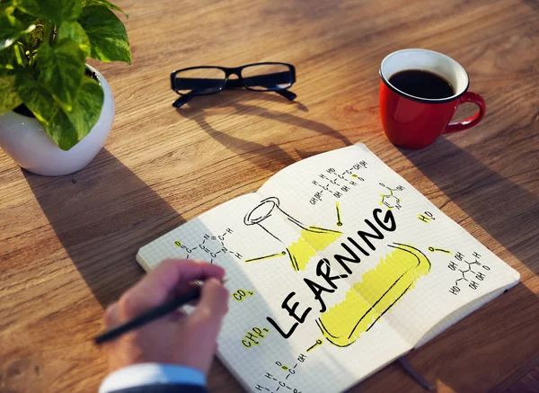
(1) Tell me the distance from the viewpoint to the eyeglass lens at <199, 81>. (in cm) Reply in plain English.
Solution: 96.0 centimeters, roughly.
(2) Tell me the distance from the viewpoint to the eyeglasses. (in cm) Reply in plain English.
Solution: 96.5 centimeters, roughly.
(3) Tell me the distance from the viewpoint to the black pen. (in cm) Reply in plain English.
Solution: 67.8 centimeters, roughly.
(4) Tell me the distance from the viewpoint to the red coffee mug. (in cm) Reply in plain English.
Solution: 88.0 centimeters, roughly.
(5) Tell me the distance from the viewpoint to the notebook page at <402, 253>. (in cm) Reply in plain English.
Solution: 82.1 centimeters, roughly.
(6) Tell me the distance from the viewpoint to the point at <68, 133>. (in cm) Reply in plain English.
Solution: 77.9 centimeters, roughly.
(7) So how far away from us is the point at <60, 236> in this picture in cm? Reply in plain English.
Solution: The camera is 82.8 centimeters from the point at <60, 236>.
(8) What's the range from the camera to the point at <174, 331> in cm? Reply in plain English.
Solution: 68.8 centimeters or so.
